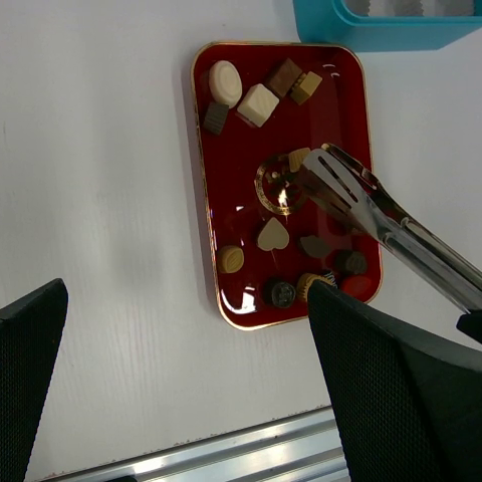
Turned upside down by a half turn, would the image show the blue box near (325, 20) in its left half?
yes
For a narrow frame that holds only half the photo, left or right, which half should go in so the part of the red tray near (331, 117) is excluded?
left
